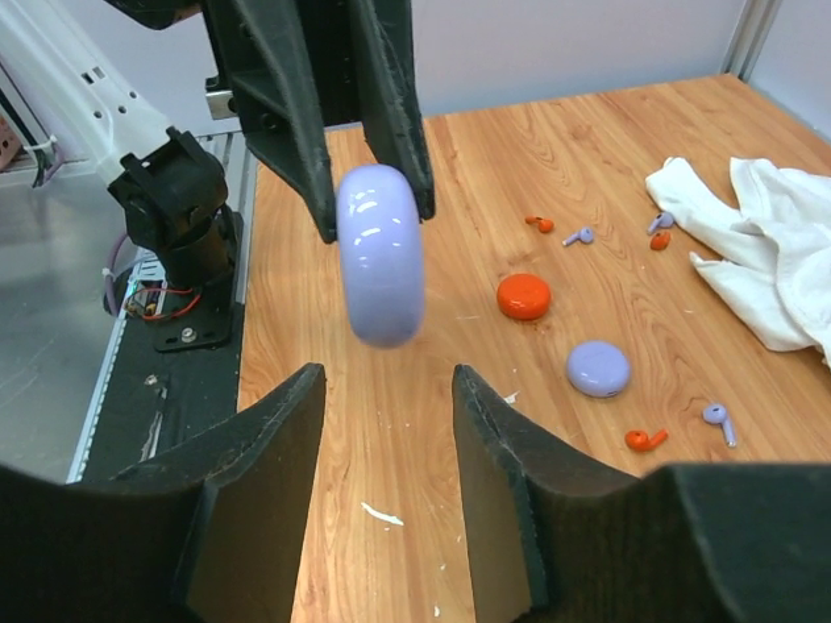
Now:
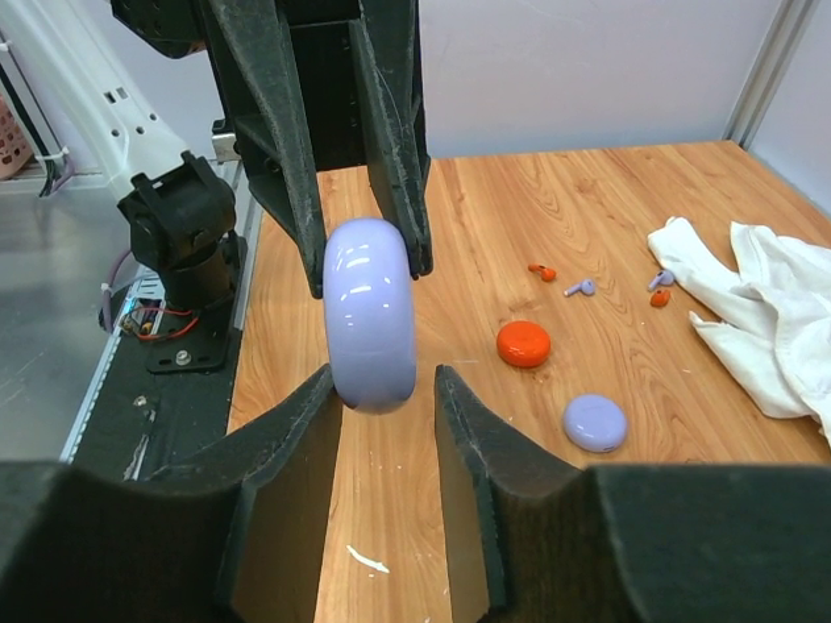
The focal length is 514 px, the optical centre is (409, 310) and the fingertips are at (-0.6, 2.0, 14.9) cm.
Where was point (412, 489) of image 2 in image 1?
[422, 445]
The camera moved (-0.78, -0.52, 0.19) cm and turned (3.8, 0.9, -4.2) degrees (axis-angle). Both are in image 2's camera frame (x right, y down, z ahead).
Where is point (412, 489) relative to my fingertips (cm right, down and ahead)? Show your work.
Match in image 1: (422, 445)
Lens distortion: small
Without the rotation = (422, 445) rotated by (-3.8, -0.9, 4.2) degrees = (403, 482)
Shift in x = 403 − 412 = -9 px, too small to triangulate
Depth by eye ≈ 38.5 cm
Right of the camera = (x − centre x) × depth ÷ focal length = (412 − 409) × 38.5 ÷ 514 = 0.2 cm
Down from the camera = (y − centre y) × depth ÷ focal length = (489 − 310) × 38.5 ÷ 514 = 13.4 cm
Offset = (right, down, depth) − fingertips = (0.2, 13.4, 38.5) − (-0.6, 2.0, 14.9) = (0.8, 11.4, 23.6) cm
Is that point where the fingertips would close? no
